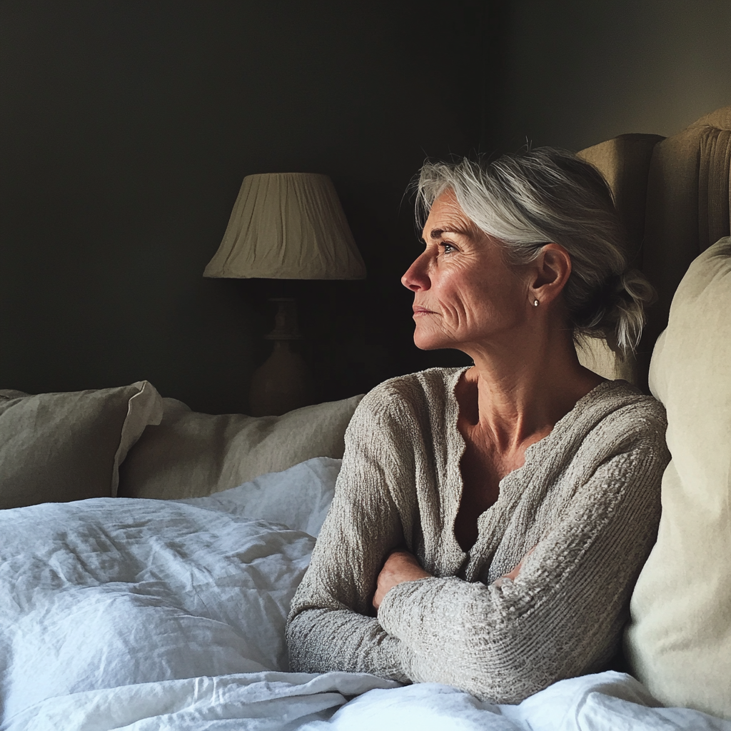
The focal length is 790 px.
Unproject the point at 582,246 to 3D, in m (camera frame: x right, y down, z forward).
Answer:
(0.30, -0.16, 1.09)

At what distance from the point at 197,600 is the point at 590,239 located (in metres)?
0.73

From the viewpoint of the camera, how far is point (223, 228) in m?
2.61

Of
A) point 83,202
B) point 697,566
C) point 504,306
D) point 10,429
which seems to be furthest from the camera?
point 83,202

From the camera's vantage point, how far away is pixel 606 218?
1.10 meters

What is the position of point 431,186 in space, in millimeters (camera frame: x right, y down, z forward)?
(101, -275, 1221)

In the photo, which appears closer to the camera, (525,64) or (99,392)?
(99,392)

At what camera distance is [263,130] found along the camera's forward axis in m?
2.62

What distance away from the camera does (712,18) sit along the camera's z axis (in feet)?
5.08

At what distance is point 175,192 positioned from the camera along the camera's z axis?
2.54m

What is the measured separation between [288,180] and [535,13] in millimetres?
878

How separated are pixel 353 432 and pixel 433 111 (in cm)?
190

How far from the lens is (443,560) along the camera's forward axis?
1.07 meters

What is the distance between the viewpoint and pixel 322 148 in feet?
8.83

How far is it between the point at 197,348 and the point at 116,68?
35.4 inches

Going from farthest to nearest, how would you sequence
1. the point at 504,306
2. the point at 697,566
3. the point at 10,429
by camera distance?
the point at 10,429 > the point at 504,306 > the point at 697,566

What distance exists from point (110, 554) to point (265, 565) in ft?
0.77

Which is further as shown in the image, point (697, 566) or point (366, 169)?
point (366, 169)

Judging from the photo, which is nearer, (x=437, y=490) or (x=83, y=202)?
(x=437, y=490)

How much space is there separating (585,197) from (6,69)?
1.91m

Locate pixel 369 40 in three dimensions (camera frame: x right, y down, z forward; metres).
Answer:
(0.01, -1.10, 2.70)

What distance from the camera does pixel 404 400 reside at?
45.7 inches

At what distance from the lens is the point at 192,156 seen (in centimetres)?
254
